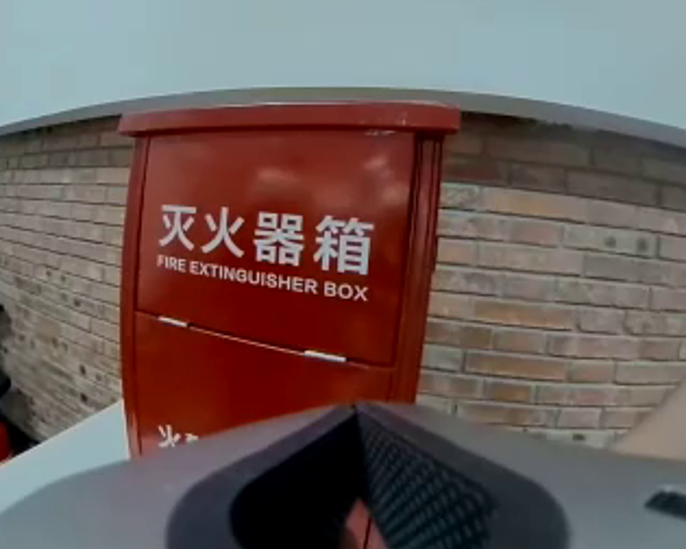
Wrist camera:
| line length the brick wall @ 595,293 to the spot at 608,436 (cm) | 36.9 |
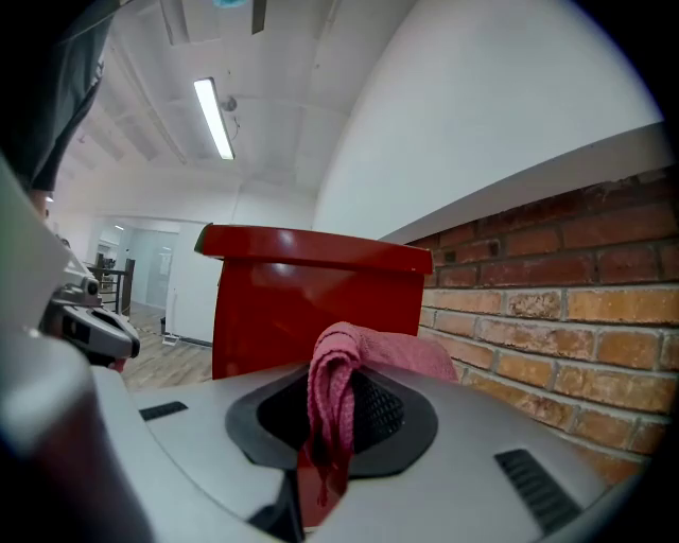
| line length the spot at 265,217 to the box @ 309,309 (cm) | 268.5 |
